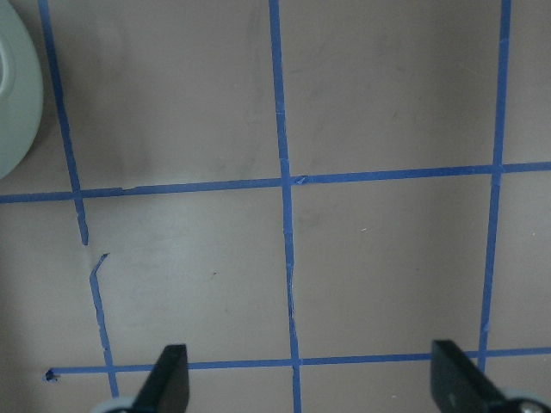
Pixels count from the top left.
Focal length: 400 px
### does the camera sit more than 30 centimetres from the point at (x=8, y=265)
yes

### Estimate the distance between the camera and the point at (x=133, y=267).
49 centimetres

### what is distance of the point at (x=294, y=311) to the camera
50 centimetres

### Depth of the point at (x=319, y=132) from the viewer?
44 centimetres

